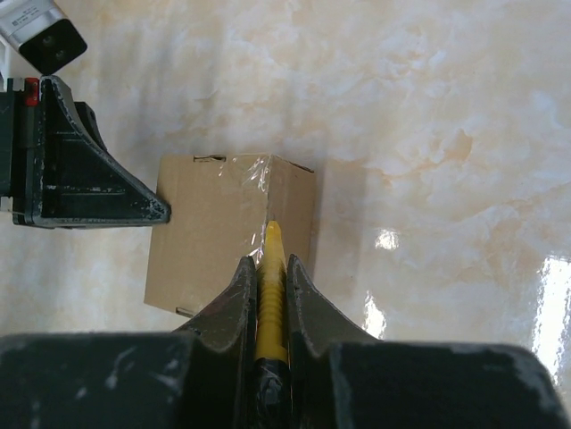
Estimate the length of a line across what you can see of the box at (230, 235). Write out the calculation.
Actual span ≈ 11.6 cm
Opposite edges: (154, 227), (308, 244)
Apparent span = √((308 - 154)² + (244 - 227)²) = 155 px
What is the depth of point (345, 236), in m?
0.26
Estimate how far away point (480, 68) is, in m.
0.23
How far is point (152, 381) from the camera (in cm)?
3.2
